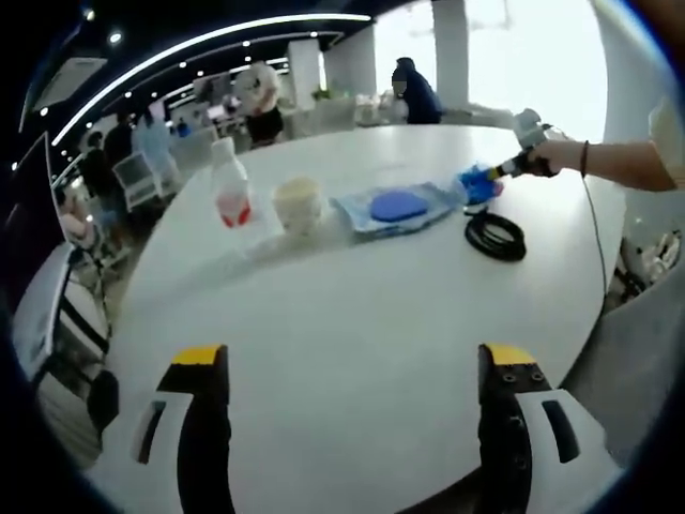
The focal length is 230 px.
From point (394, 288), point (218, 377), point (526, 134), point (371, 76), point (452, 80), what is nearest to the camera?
point (218, 377)

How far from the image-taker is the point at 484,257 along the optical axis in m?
0.286

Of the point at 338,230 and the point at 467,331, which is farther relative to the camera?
the point at 338,230

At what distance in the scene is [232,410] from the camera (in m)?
0.152

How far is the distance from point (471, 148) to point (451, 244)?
2.241ft

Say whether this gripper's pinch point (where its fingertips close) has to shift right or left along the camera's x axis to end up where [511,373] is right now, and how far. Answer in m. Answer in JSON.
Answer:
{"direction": "right", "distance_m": 0.069}

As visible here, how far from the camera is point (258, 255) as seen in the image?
32.3 cm

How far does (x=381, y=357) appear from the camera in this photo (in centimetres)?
19.6

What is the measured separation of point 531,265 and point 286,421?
1.212ft

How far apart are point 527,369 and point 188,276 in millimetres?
407

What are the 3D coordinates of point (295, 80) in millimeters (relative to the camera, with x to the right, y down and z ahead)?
(-1303, -4006, 4102)

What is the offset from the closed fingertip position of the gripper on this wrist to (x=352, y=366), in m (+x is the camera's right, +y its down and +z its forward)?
(0.004, 0.055, 0.066)

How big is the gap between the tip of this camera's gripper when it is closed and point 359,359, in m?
0.088

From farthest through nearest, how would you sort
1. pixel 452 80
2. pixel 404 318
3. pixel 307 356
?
pixel 452 80 > pixel 404 318 > pixel 307 356

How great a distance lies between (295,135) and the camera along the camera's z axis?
2.576 m

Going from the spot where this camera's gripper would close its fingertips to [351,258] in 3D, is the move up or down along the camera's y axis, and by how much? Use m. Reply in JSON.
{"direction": "up", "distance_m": 0.042}

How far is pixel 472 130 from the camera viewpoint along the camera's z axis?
3.736 ft

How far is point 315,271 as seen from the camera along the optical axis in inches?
11.41

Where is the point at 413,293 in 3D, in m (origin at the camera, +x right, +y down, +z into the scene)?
(0.071, 0.048, 0.251)

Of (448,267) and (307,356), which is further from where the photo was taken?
(448,267)

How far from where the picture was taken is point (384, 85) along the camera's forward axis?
11.169 feet

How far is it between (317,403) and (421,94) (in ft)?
7.092

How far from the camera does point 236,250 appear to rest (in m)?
0.338

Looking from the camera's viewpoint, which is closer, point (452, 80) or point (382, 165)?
point (382, 165)

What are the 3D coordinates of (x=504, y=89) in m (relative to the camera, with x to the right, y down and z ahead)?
(1.655, -1.755, 1.546)

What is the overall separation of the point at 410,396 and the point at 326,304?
13.4 centimetres

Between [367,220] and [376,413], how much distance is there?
27.3 cm
